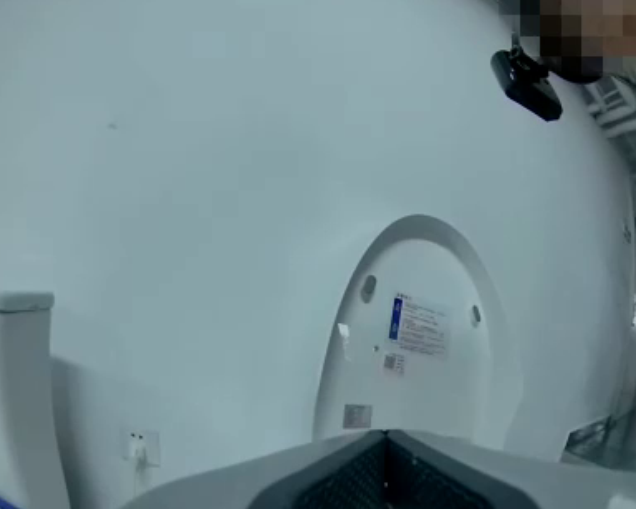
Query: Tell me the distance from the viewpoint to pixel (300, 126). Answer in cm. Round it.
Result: 52 centimeters
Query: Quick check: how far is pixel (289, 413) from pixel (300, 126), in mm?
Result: 564 millimeters
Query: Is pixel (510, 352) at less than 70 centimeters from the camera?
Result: Yes
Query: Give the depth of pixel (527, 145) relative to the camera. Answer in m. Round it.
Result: 0.71 meters
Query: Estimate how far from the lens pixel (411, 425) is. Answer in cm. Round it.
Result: 36 centimeters
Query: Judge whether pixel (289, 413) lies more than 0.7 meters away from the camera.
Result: No
